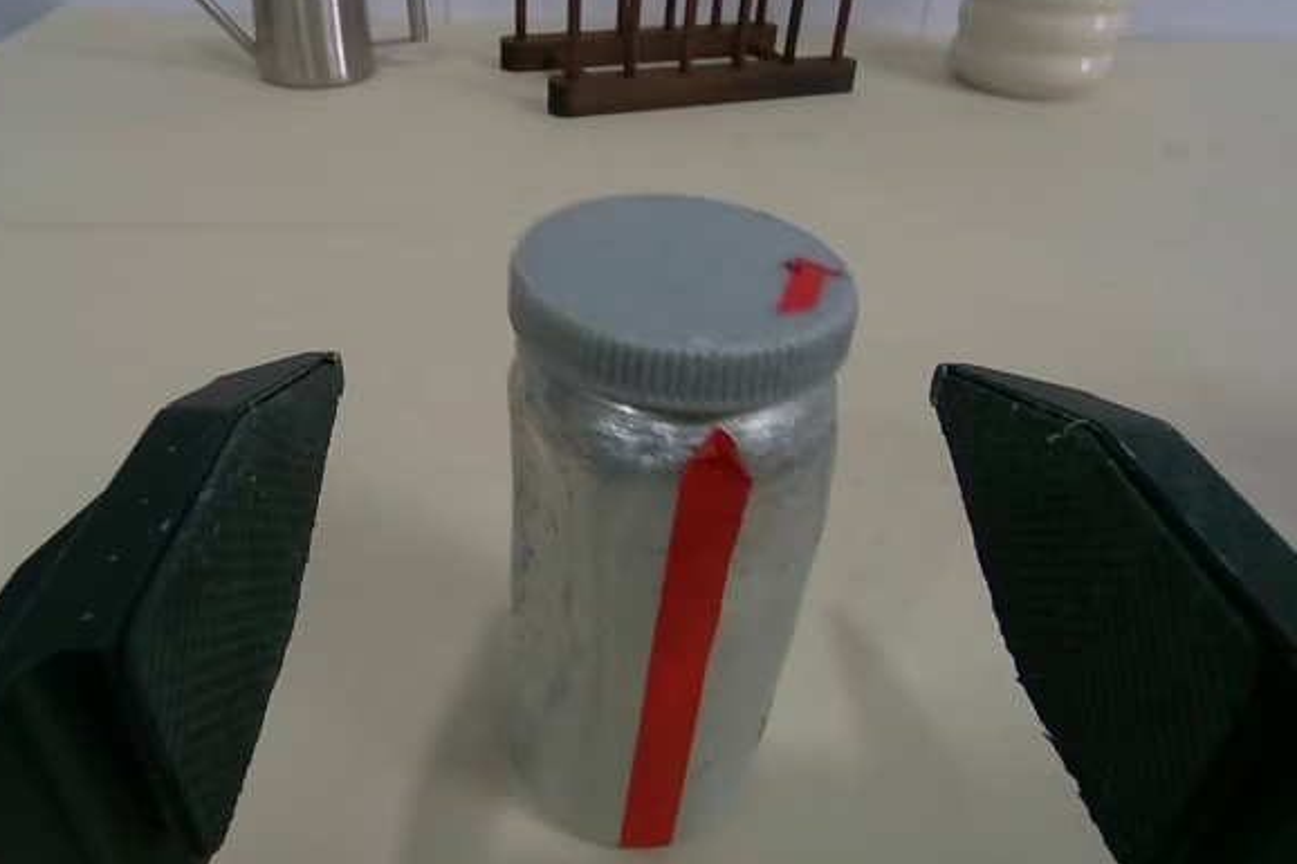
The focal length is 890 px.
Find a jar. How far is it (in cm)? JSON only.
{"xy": [681, 324], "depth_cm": 10.6}
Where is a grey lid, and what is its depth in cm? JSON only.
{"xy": [647, 295], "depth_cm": 11.1}
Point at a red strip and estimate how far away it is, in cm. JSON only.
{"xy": [716, 485], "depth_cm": 10.9}
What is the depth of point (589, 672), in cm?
13.3
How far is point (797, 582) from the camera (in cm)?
12.9
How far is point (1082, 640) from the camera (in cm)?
7.4
